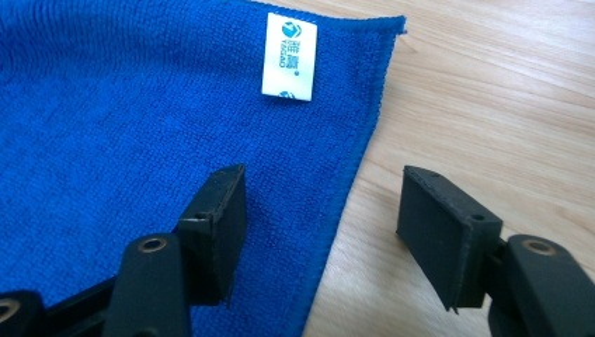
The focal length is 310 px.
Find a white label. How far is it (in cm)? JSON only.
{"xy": [289, 49], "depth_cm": 12.2}
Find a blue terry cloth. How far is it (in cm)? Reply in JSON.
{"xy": [136, 108], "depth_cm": 12.1}
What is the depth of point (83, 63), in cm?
12.9
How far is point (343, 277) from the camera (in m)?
0.10
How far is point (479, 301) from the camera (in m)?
0.07
